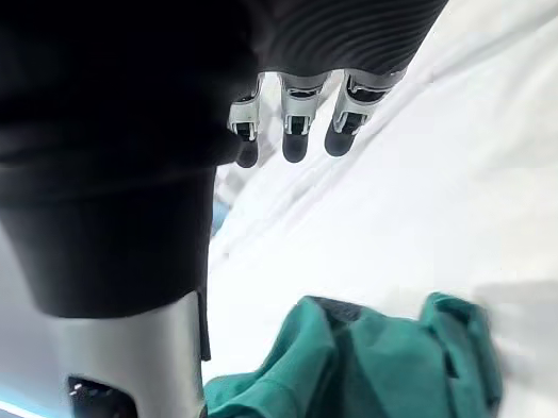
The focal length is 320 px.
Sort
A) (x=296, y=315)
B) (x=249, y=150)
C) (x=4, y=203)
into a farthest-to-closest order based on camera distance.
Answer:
(x=296, y=315), (x=249, y=150), (x=4, y=203)

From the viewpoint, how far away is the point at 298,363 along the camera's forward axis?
184mm

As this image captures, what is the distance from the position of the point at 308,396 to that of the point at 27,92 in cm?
18.1

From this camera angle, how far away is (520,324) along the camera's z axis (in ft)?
0.569

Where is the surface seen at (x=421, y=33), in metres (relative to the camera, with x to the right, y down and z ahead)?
(0.036, -0.045, 0.088)

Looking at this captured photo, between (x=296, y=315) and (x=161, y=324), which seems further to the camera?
(x=296, y=315)

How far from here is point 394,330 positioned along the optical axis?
0.679 feet

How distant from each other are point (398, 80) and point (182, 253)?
0.095 metres

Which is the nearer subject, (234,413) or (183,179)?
(183,179)

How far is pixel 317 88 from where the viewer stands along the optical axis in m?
0.125

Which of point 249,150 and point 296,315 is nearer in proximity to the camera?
point 249,150

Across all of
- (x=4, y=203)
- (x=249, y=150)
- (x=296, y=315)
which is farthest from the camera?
(x=296, y=315)

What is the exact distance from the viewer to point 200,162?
56 millimetres

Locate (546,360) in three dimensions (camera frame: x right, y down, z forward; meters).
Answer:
(0.129, 0.073, 0.159)

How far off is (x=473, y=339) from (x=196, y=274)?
176 millimetres

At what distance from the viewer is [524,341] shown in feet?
0.553

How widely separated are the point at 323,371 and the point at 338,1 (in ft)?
0.603

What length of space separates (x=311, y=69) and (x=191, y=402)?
0.088 metres

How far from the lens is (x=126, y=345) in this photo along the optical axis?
0.190 feet

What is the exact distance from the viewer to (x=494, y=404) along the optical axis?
159 millimetres

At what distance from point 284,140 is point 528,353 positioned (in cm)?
16.3

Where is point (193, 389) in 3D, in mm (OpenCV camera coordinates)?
(-19, 41, 69)

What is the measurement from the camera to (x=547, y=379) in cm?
15.6
